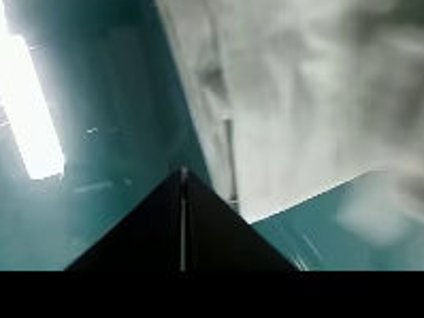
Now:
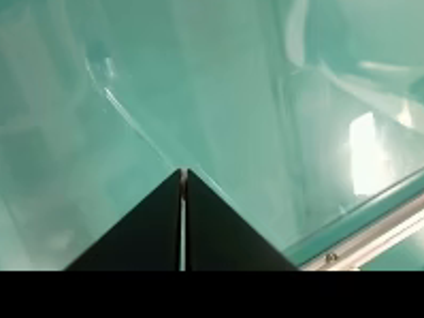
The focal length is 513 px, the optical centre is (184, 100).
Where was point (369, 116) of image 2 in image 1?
out of view
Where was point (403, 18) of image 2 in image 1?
out of view
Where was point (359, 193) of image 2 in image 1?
out of view
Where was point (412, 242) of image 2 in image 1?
out of view
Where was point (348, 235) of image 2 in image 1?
out of view
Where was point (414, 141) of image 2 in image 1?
out of view
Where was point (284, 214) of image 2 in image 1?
out of view
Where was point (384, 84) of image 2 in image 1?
out of view
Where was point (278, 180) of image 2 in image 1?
out of view
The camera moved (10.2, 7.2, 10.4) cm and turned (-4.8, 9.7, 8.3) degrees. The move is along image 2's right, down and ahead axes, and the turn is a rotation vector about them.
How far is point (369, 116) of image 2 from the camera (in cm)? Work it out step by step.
In image 1: out of view, so can't triangulate
Depth by eye ≈ 42.2 cm
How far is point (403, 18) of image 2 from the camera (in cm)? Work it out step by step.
In image 1: out of view, so can't triangulate
Depth by eye ≈ 39.5 cm
